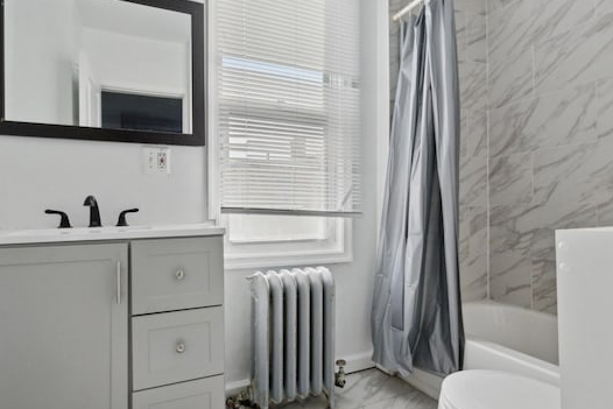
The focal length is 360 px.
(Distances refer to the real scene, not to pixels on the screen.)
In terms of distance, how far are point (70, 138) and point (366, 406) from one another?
1829mm

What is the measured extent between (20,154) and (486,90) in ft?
8.61

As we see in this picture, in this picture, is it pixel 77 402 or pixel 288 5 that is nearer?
pixel 77 402

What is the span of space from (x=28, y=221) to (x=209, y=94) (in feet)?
3.18

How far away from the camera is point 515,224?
7.48 ft

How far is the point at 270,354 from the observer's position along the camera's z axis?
1694 mm

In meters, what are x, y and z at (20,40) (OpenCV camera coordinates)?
(-1.18, -0.68, 1.48)

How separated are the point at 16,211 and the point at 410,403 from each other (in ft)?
6.46

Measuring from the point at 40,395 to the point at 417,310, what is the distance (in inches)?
60.3

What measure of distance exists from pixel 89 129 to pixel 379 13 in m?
1.75

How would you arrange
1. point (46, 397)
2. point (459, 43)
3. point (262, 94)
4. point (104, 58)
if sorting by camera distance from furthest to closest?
point (459, 43) → point (262, 94) → point (104, 58) → point (46, 397)

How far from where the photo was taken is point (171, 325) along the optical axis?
1220 millimetres

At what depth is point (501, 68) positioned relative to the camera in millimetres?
2362

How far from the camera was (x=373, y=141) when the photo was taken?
2.22 meters

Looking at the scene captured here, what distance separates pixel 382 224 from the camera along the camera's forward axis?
2.08 m

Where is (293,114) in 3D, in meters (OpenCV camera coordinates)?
(-0.07, -0.49, 2.00)

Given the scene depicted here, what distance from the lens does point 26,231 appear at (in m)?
1.41

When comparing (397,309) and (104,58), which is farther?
(397,309)

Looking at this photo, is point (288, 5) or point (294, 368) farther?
point (288, 5)

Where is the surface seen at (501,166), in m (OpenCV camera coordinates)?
(1.25, -0.25, 2.37)

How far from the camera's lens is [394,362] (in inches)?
74.8

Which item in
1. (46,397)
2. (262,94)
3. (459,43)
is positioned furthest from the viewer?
(459,43)

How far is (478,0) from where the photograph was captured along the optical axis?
2.44 metres
